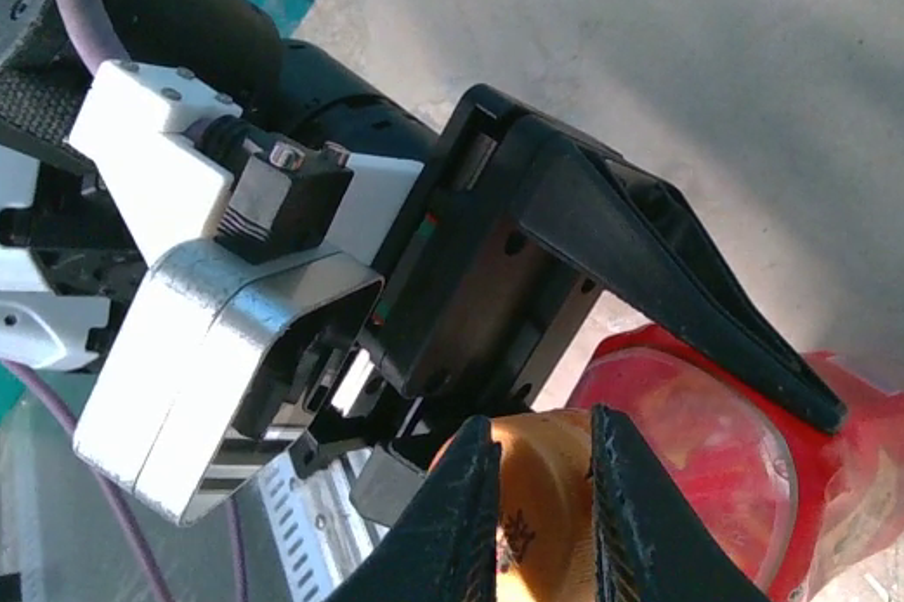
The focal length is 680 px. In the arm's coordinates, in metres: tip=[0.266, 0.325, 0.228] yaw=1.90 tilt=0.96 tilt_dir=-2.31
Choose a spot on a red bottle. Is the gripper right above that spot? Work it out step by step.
Red bottle: at (797, 500)
Where the gripper would land: (546, 449)
Error right in the picture ≈ 0.019 m
Error up in the picture ≈ -0.010 m
Picture right, in the arm's axes = (cos(yaw), sin(yaw)) = (cos(1.90), sin(1.90)) = (-0.323, 0.946)
Picture up, in the arm's axes = (-sin(yaw), cos(yaw)) = (-0.946, -0.323)
Move = error right · picture right + error up · picture up = 0.019 · (-0.323, 0.946) + (-0.010) · (-0.946, -0.323) = (0.003, 0.021) m
Target = tip + move = (0.266, 0.325) + (0.003, 0.021) = (0.269, 0.346) m
Distance to move = √(0.003² + 0.021²) = 0.021 m
Lined up (within 0.02 m)? 0.021 ≥ 0.02, so no
